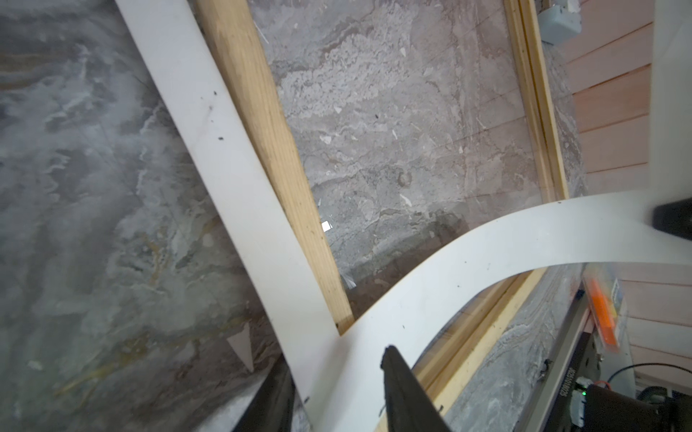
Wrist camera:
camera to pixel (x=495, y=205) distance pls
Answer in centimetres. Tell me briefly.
23.1 centimetres.
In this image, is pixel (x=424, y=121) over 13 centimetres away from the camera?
yes
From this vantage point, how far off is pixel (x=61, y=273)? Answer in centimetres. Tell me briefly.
Somewhere near 7.8 centimetres.
